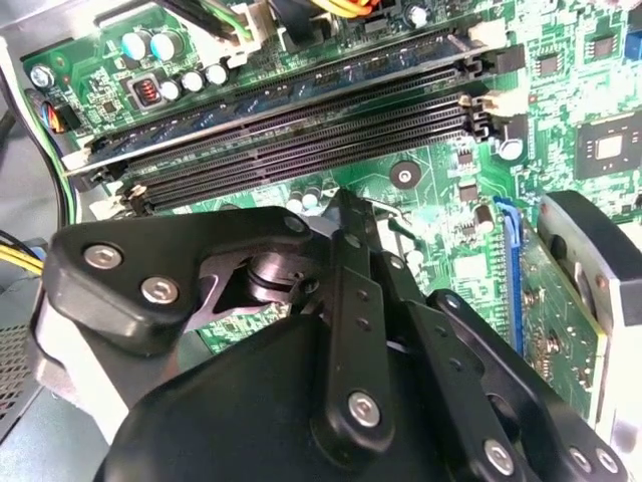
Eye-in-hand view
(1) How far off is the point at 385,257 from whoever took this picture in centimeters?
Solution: 12.1 centimetres
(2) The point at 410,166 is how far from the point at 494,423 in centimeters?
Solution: 10.0 centimetres
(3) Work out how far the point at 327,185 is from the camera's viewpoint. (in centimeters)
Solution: 16.0 centimetres
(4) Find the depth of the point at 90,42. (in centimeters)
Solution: 13.7 centimetres
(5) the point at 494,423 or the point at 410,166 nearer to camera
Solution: the point at 494,423
